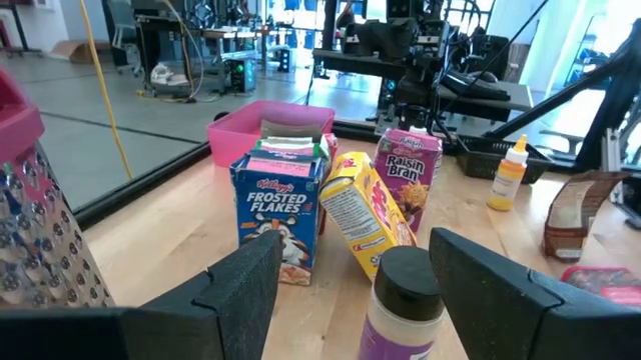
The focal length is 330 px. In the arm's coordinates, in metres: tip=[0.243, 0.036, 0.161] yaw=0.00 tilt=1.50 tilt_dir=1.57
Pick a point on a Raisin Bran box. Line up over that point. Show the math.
Raisin Bran box: pixel (411, 178)
Going straight down, the gripper lands: below the picture
Offset right in the picture ~ 0.103 m
Offset up in the picture ~ 0.275 m
Picture right, in the arm's axes = (cos(yaw), sin(yaw)) = (cos(0.00), sin(0.00)) = (1.000, 0.000)
Picture up, in the arm's axes = (-sin(yaw), cos(yaw)) = (0.000, 1.000)
Move = offset right * picture right + offset up * picture up = 0.103 * (1.000, 0.000) + 0.275 * (0.000, 1.000) = (0.103, 0.275) m
New position = tip + move = (0.243, 0.036) + (0.103, 0.275) = (0.346, 0.311) m
Distance to move = sqrt(0.103**2 + 0.275**2) = 0.294 m
Lined up already (within 0.02 m)? 0.294 >= 0.02, so no
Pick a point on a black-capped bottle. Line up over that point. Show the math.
Black-capped bottle: pixel (401, 294)
Going straight down, the gripper lands: below the picture
Offset right in the picture ~ 0.038 m
Offset up in the picture ~ 0.045 m
Picture right, in the arm's axes = (cos(yaw), sin(yaw)) = (cos(0.00), sin(0.00)) = (1.000, 0.000)
Picture up, in the arm's axes = (-sin(yaw), cos(yaw)) = (0.000, 1.000)
Move = offset right * picture right + offset up * picture up = 0.038 * (1.000, 0.000) + 0.045 * (0.000, 1.000) = (0.038, 0.045) m
New position = tip + move = (0.243, 0.036) + (0.038, 0.045) = (0.281, 0.081) m
Distance to move = sqrt(0.038**2 + 0.045**2) = 0.059 m
Lined up already (within 0.02 m)? 0.059 >= 0.02, so no
